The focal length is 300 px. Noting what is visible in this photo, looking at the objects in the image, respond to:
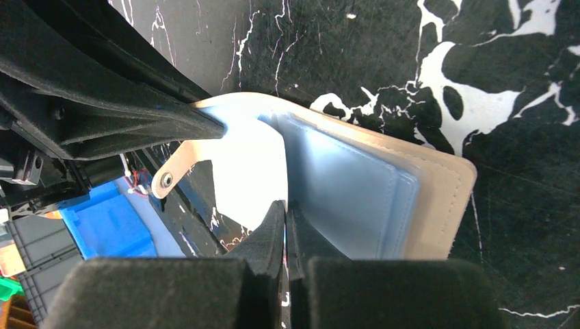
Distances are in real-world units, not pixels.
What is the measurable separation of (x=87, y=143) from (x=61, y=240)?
2.533 meters

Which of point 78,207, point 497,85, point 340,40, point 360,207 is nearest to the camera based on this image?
point 497,85

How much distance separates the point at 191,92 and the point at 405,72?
10.6 centimetres

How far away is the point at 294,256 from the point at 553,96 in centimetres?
7.4

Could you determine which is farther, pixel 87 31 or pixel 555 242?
pixel 87 31

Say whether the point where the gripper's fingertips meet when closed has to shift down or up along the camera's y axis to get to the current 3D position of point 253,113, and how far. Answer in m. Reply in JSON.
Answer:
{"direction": "up", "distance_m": 0.047}

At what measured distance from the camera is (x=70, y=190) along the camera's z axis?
0.352m

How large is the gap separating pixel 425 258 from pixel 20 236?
2.792 metres

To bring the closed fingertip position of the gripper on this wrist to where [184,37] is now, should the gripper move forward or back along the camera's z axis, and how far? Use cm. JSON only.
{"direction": "forward", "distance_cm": 3.5}

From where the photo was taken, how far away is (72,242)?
2110mm

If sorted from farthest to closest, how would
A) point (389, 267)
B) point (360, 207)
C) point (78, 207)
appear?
1. point (78, 207)
2. point (360, 207)
3. point (389, 267)

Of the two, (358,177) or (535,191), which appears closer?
(535,191)

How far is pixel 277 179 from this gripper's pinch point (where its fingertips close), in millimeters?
17

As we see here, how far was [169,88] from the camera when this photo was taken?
14.3 centimetres

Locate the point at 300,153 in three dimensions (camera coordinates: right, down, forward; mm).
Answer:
(5, -6, 140)

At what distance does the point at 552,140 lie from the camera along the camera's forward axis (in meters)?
0.072

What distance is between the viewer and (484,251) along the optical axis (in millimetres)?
96

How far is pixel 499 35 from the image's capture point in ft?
0.236

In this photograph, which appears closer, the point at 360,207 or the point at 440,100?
the point at 440,100

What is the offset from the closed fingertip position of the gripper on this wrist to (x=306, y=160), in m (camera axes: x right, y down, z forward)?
(0.009, -0.022, -0.011)

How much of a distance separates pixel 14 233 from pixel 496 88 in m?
2.862

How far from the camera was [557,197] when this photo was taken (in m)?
0.076

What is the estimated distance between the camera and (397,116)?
0.100 meters

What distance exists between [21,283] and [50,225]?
1.384 feet

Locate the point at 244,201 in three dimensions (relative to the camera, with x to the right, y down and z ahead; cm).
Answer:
(-3.1, 2.3, 20.1)

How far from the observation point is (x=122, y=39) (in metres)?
0.121

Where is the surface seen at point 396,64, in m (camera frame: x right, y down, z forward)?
(0.033, -0.033, 0.093)
